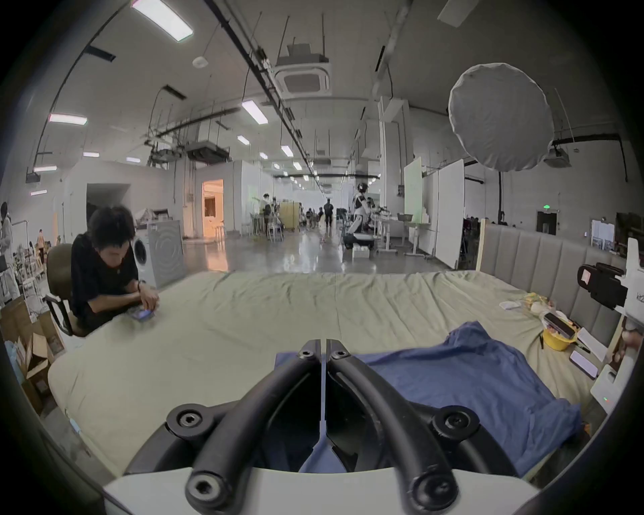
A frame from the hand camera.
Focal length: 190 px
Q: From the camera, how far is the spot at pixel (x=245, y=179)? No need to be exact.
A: The spot at pixel (x=245, y=179) is at a depth of 643 cm.
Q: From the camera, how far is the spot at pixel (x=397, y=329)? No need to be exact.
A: The spot at pixel (x=397, y=329) is at a depth of 55 cm.
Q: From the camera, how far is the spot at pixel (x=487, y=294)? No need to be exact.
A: The spot at pixel (x=487, y=294) is at a depth of 72 cm.
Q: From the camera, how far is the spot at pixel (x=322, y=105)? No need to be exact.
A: The spot at pixel (x=322, y=105) is at a depth of 533 cm.
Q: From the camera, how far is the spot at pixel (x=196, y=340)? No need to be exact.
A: The spot at pixel (x=196, y=340) is at a depth of 45 cm.
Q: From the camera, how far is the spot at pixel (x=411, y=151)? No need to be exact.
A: The spot at pixel (x=411, y=151) is at a depth of 528 cm.
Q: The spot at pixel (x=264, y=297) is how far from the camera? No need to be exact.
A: Measured from the camera, the spot at pixel (x=264, y=297) is 77 cm away.
